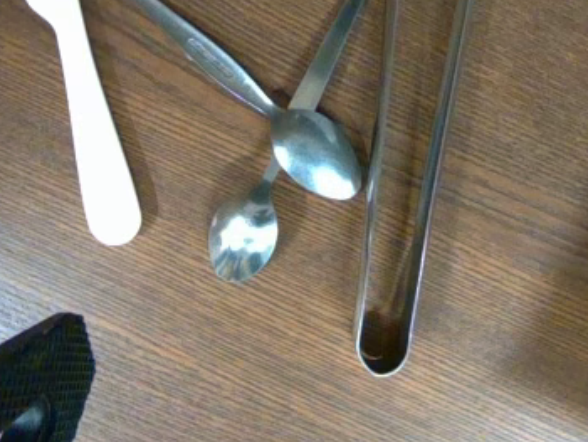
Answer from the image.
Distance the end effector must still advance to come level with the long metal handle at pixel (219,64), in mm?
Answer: Approximately 151 mm
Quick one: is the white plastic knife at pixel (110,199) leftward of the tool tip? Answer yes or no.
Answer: Yes
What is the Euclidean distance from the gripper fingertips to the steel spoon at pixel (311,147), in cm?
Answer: Approximately 13.1 cm
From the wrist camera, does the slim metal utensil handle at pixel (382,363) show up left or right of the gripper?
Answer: Right
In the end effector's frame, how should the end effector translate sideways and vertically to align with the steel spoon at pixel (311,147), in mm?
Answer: Left by 16 mm and down by 25 mm
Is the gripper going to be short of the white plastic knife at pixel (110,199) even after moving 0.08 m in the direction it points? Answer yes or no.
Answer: Yes
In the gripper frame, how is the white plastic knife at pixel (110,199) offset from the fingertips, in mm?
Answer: Left by 99 mm, down by 45 mm and forward by 121 mm
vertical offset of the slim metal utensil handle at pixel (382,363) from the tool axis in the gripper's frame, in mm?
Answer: Down by 111 mm
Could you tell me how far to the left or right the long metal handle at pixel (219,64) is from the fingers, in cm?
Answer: Left by 5.5 cm
